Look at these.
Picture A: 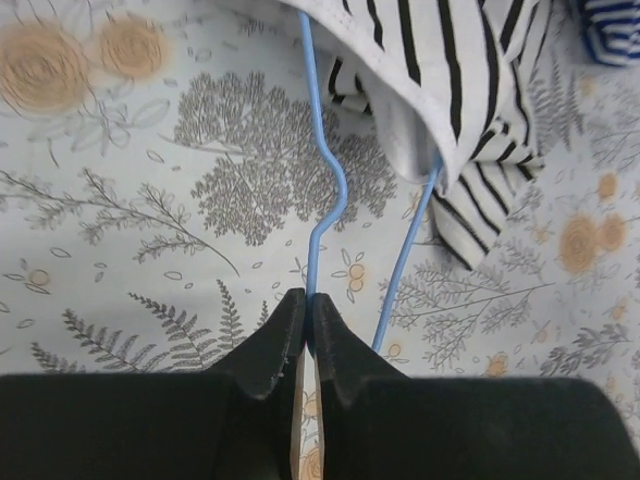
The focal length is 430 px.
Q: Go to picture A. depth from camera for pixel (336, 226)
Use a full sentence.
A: Pixel (336, 226) sits 9.8 inches from the camera.
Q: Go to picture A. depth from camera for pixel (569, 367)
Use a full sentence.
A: Along the camera's viewing axis, pixel (569, 367) is 13.3 inches out.
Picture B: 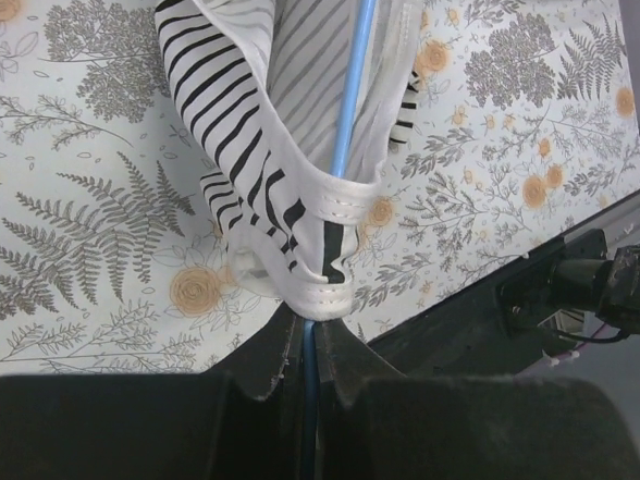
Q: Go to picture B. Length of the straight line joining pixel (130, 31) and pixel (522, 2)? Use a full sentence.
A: Pixel (130, 31) and pixel (522, 2) sit about 16.9 inches from each other.
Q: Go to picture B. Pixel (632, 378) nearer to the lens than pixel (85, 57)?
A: No
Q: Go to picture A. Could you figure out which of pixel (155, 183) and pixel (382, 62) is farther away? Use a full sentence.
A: Looking at pixel (155, 183) and pixel (382, 62), the one further back is pixel (155, 183).
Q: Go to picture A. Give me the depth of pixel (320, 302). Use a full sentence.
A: Along the camera's viewing axis, pixel (320, 302) is 5.2 inches out.
